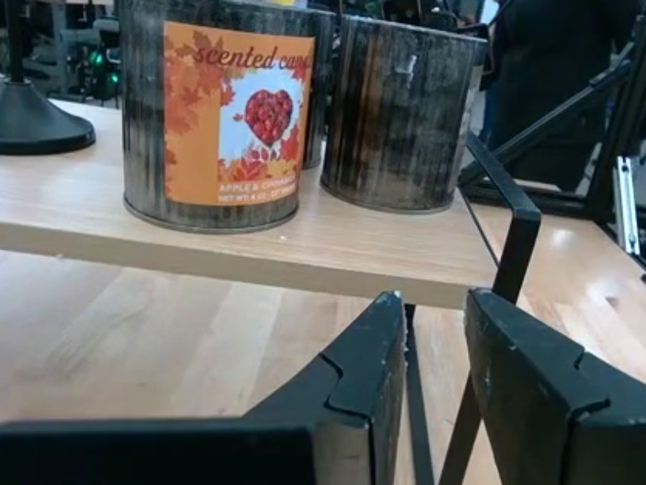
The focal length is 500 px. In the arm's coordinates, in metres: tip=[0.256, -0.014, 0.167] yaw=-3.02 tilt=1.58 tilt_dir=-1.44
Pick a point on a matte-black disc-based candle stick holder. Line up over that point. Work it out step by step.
Matte-black disc-based candle stick holder: at (14, 124)
Spot straight below the gripper: below the picture
Error right in the picture: about -0.197 m
Error up in the picture: about 0.153 m
Picture right, in the arm's axes = (cos(yaw), sin(yaw)) = (cos(-3.02), sin(-3.02)) = (-0.993, -0.121)
Picture up, in the arm's axes = (-sin(yaw), cos(yaw)) = (0.121, -0.993)
Move = error right * picture right + error up * picture up = -0.197 * (-0.993, -0.121) + 0.153 * (0.121, -0.993) = (0.214, -0.128) m
Target = tip + move = (0.256, -0.014) + (0.214, -0.128) = (0.470, -0.142) m
Length of the move = sqrt(0.214^2 + (-0.128)^2) = 0.249 m
Lined up before moving (within 0.02 m)? 0.249 >= 0.02, so no
